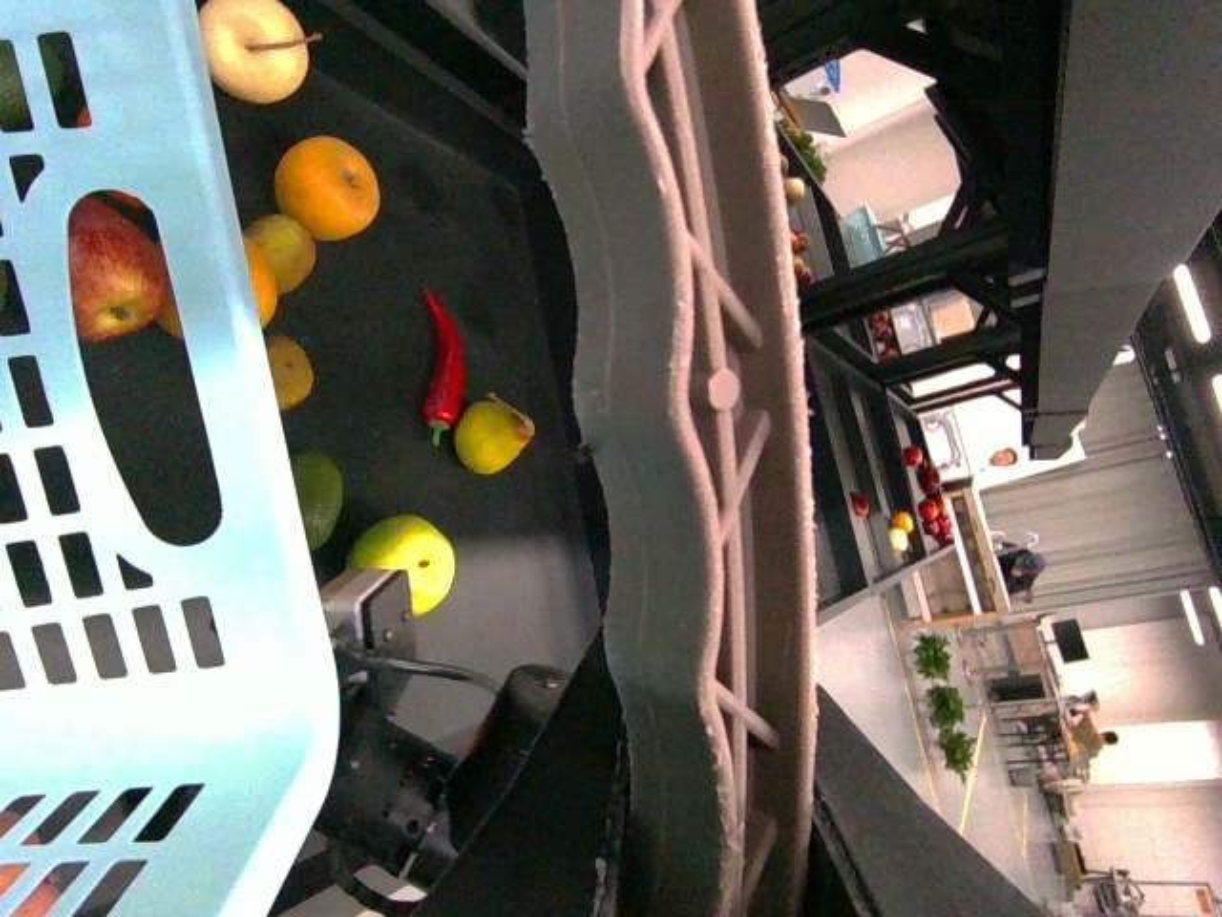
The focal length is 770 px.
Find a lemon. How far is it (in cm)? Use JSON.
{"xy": [405, 543], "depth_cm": 57.4}
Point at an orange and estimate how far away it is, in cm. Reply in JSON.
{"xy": [329, 191], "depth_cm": 61.2}
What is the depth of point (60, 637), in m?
0.236
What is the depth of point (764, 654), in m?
0.071
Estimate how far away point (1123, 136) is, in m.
0.417
